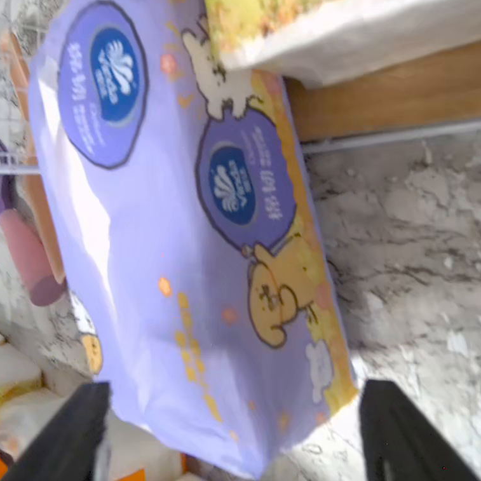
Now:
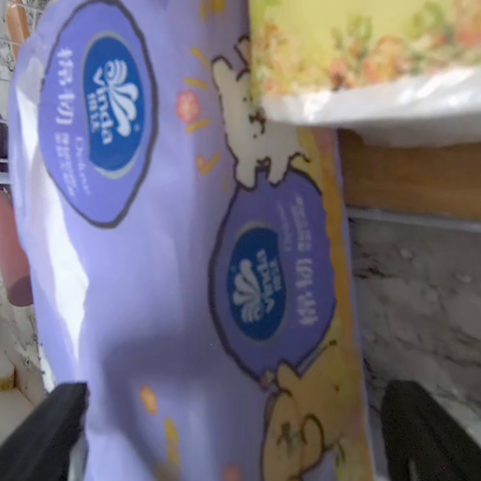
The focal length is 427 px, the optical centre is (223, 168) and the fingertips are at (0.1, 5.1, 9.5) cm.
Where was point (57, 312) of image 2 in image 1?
[86, 253]
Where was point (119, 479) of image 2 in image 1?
[150, 363]
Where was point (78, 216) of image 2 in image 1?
[96, 167]
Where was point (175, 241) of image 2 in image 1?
[169, 155]
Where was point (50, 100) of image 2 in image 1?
[66, 85]
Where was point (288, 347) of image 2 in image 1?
[261, 233]
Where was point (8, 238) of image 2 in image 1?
[25, 248]
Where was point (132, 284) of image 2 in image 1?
[143, 203]
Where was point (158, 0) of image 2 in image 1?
out of view
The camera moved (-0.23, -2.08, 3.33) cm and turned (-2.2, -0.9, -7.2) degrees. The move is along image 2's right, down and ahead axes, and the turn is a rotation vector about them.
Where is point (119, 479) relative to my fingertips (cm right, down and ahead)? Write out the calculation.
Same point in image 1: (150, 363)
Lens distortion: small
Corrected for the turn = (150, 363) rotated by (2.2, 0.9, 7.2) degrees = (136, 333)
Disparity in y = 333 - 479 = -146 px
Pixels from centre = 333 - 168 = 165 px
Depth = (focal length * move down - pixels from centre * move ahead) / disparity = (427 * (-2.08) - 165 * 3.33) / (-146) = (-888.16 - 549.45) / (-146) = -1437.61 / (-146) = 9.8 cm
Right of the camera ~ -2.4 cm
Down from the camera ~ 6.7 cm
Offset = (right, down, depth) - fingertips = (-2.4, 6.7, 9.8) - (0.1, 5.1, 9.5) = (-2.5, 1.6, 0.3) cm
If I closed now, would that point be between the fingertips? maybe
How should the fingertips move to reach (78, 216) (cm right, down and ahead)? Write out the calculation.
Same point in image 1: (96, 167)
Lens distortion: small
Corrected for the turn = (96, 167) rotated by (2.2, 0.9, 7.2) degrees = (105, 135)
Disparity in y = 135 - 216 = -81 px
Pixels from centre = 135 - 168 = -33 px
Depth = (focal length * move down - pixels from centre * move ahead) / disparity = (427 * (-2.08) - (-33) * 3.33) / (-81) = (-888.16 - (-109.89)) / (-81) = -778.27 / (-81) = 9.6 cm
Right of the camera = (x - centre x) * depth / focal length = (78 - 223) * 9.6 / 427 = -3.3 cm
Down from the camera = (y - centre y) * depth / focal length = (216 - 168) * 9.6 / 427 = 1.1 cm
Offset = (right, down, depth) - fingertips = (-3.3, 1.1, 9.6) - (0.1, 5.1, 9.5) = (-3.4, -4.0, 0.1) cm
If I closed now, would that point be between the fingertips? no
